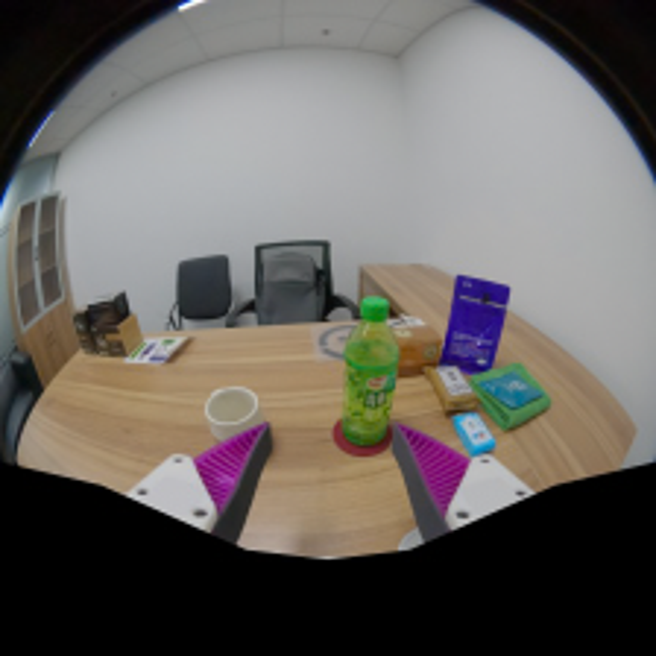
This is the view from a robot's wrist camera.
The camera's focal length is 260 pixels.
Input: If this photo were mirrored left-to-right, would the green plastic bottle located at column 370, row 373 appear on the left or right of the purple book located at column 481, row 314?
Output: Right
Input: A rangefinder aimed at the purple book located at column 481, row 314 accidentally measured the green plastic bottle located at column 370, row 373 instead. Is the resulting reading for the purple book located at column 481, row 314 too high or too low?
Output: Too low
Input: If a scanner swept across the photo starting from its left edge, which would it reach first, the white cup located at column 229, row 411 or the purple book located at column 481, row 314?
Output: The white cup
Input: Sorting objects by depth in ascending order, with depth measured from the camera, which comes last, the green plastic bottle located at column 370, row 373 or the purple book located at column 481, row 314?
Output: The purple book
Input: Should a gripper that must stay clear of the white cup located at column 229, row 411 avoid moving right from the green plastic bottle located at column 370, row 373, as seen by the camera?
Output: No
